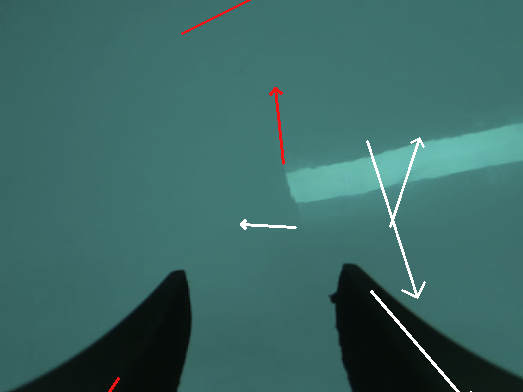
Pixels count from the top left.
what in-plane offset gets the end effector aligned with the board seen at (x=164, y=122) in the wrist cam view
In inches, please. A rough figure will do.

Left: 3 in / up: 0 in

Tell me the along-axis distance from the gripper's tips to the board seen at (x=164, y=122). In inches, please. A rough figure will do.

Roughly 10 in

